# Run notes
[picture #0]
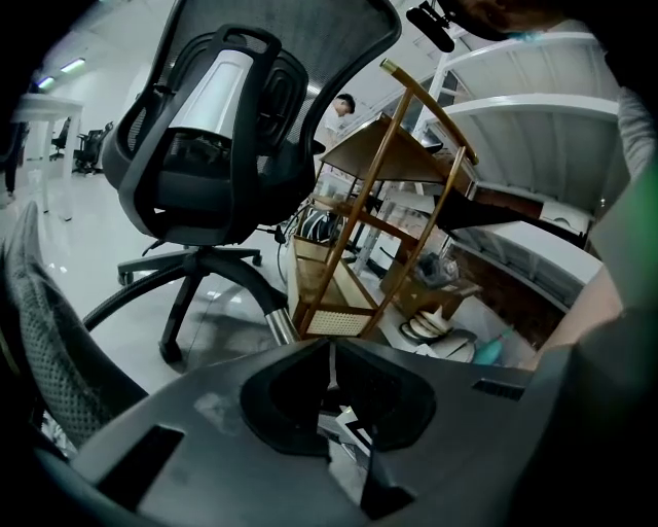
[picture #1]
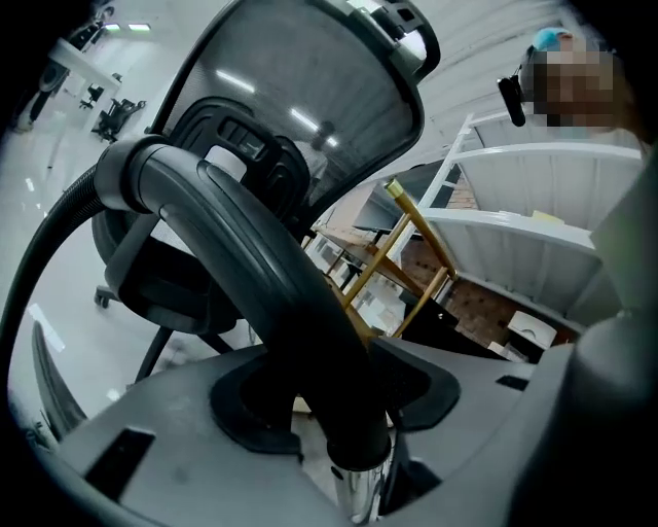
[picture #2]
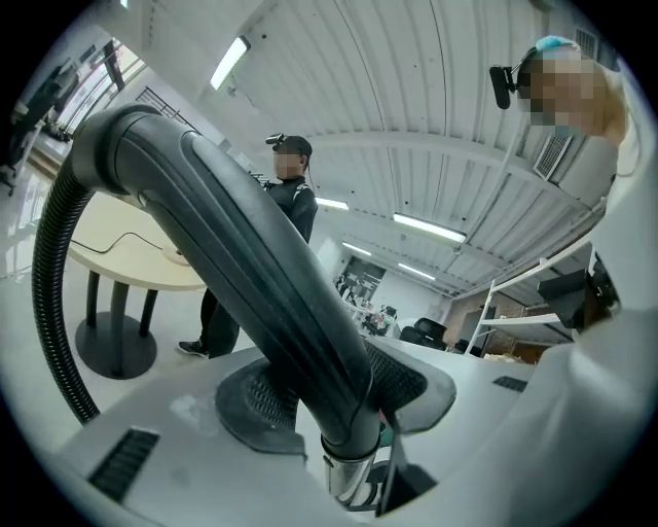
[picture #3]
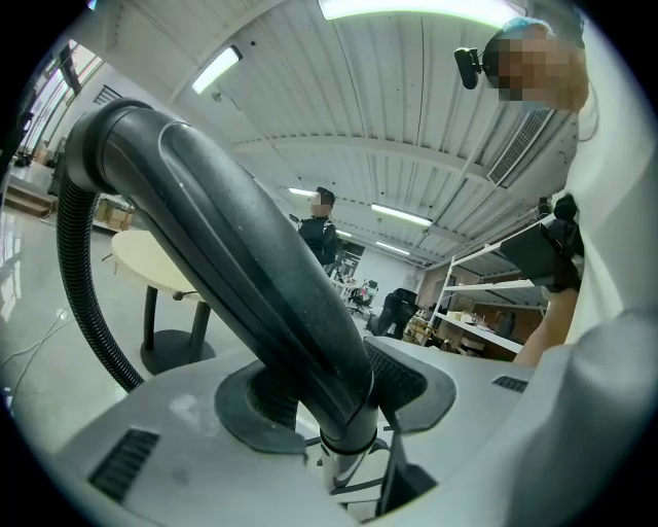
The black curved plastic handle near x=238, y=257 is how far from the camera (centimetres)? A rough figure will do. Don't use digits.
five centimetres
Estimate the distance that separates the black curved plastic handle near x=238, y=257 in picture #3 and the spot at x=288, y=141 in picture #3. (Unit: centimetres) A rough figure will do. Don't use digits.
three hundred twenty-two centimetres
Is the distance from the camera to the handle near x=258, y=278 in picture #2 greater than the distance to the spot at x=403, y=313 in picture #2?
no
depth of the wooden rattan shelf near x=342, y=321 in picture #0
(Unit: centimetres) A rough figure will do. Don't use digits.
forty-nine centimetres
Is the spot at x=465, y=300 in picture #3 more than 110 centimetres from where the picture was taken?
yes
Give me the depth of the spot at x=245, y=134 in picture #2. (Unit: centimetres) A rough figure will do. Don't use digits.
two hundred seventy-one centimetres
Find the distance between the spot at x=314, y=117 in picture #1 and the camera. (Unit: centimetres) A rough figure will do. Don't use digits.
twenty-two centimetres
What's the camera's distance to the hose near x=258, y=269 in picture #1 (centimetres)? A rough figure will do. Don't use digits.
six centimetres
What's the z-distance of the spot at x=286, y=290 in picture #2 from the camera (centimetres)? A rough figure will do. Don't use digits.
six centimetres
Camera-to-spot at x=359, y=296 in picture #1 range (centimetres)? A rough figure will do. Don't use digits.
seventy-one centimetres
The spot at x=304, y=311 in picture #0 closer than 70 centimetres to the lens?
yes
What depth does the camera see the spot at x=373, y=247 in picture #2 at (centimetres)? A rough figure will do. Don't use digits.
five hundred ten centimetres
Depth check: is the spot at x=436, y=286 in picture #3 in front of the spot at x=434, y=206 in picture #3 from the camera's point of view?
no
